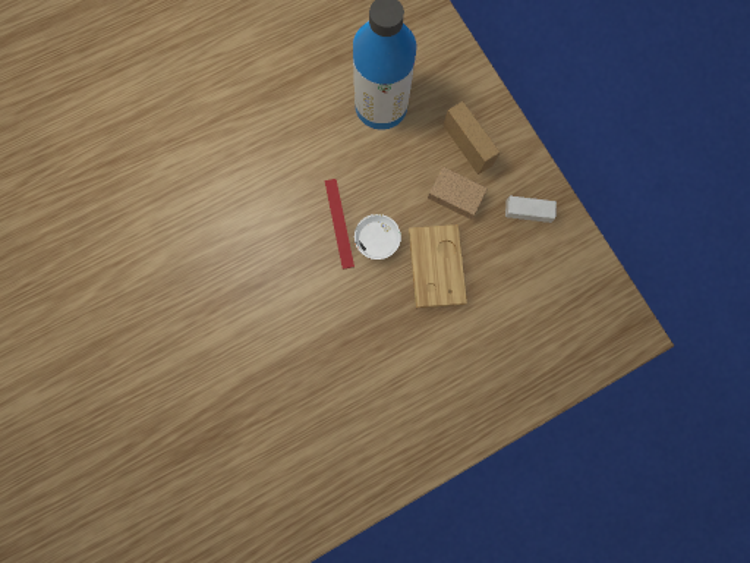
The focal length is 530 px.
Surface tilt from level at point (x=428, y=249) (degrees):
0
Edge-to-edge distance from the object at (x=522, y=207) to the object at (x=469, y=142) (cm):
4.1
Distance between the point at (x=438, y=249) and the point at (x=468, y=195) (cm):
6.7
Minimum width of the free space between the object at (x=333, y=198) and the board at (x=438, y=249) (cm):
6.2
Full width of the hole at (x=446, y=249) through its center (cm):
2.0
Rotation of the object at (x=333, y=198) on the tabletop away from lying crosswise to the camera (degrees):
78
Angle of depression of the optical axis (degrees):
79
